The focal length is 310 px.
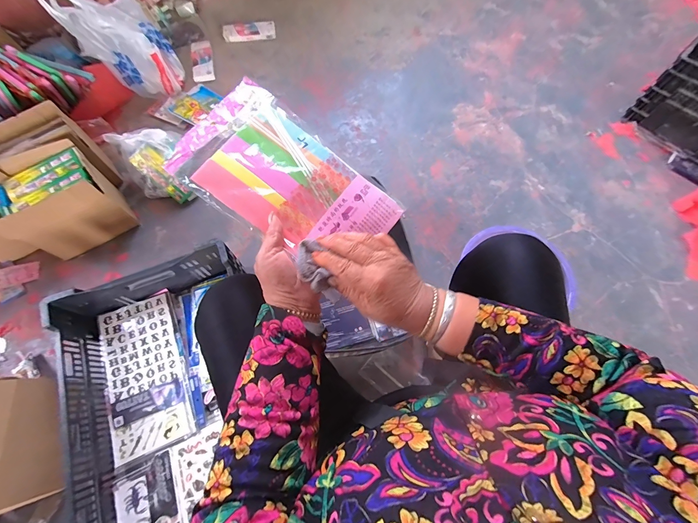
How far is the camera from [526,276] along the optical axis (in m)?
0.437

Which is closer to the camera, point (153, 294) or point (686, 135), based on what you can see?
point (153, 294)

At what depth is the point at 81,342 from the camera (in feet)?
2.314

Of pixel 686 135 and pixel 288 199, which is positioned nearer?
pixel 288 199

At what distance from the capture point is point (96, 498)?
1.969 ft

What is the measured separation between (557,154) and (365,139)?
27.60 inches

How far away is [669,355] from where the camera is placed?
0.821 metres

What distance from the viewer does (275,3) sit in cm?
143.8

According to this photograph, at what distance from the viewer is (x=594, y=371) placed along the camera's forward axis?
292 millimetres

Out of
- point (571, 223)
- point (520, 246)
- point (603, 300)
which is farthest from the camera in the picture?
point (571, 223)

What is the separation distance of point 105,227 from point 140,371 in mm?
434

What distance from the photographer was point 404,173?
1.039 m

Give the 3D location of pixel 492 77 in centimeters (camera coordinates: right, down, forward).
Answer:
(60.0, -76.5, 127.6)

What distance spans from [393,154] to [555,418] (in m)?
0.977

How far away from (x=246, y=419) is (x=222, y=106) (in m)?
0.378

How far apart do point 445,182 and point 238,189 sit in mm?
820

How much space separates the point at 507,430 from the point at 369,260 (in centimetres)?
18.8

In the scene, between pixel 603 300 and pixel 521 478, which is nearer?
pixel 521 478

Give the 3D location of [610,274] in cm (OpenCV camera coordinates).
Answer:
(78.0, 3.8, 91.5)

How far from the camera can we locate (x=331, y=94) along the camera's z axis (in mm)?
1202

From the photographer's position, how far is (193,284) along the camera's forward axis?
0.831 metres

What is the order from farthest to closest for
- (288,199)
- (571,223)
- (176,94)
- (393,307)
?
1. (176,94)
2. (571,223)
3. (288,199)
4. (393,307)

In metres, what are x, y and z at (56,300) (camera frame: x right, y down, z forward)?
(-0.634, 0.084, 0.662)
